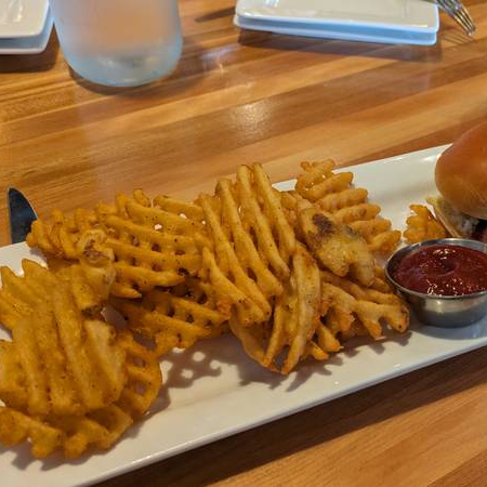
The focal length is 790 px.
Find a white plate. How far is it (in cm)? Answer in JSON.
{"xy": [339, 33], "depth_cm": 61.5}
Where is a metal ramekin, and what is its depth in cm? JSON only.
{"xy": [451, 303], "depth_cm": 37.0}
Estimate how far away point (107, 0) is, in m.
0.477
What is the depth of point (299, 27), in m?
0.612
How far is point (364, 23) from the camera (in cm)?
60.4
